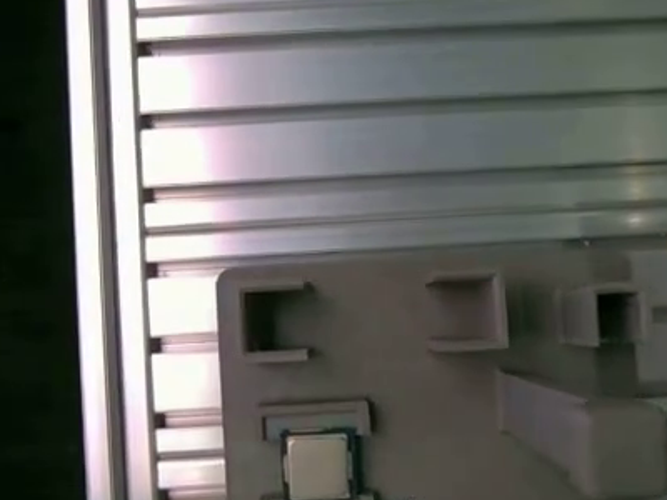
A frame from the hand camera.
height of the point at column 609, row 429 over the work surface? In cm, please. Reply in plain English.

Its height is 14.5 centimetres.

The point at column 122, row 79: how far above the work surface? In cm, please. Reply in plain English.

Its height is 0.0 centimetres.

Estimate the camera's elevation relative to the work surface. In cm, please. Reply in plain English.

The camera is at 35.3 centimetres.

